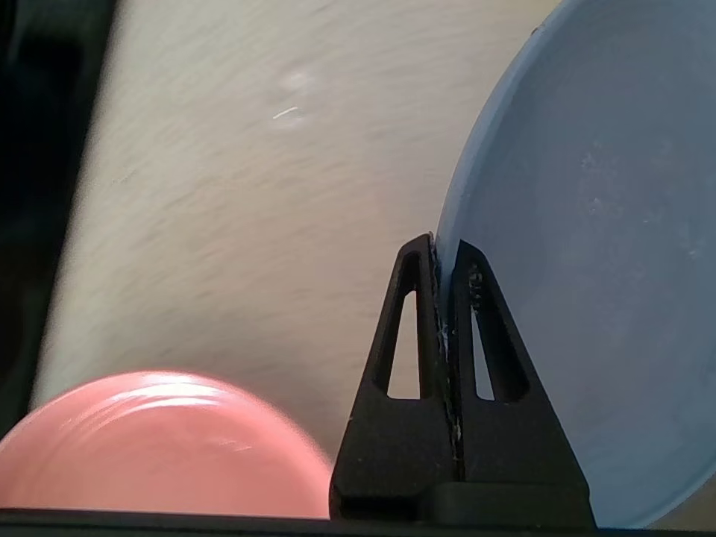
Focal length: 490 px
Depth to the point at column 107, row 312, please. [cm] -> It's about 26.0 cm away.
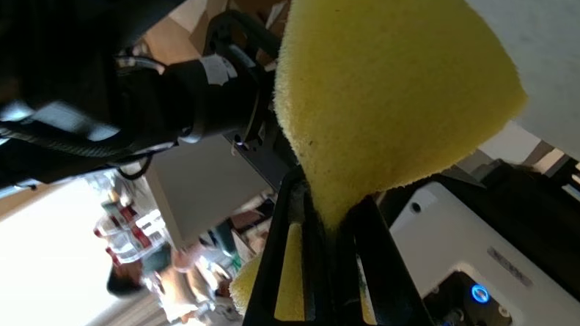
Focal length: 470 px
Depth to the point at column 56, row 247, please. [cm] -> It's about 369.2 cm away.
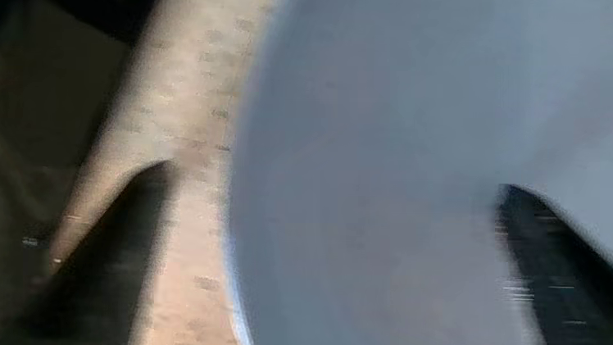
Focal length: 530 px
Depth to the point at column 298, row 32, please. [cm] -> It's about 12.1 cm away.
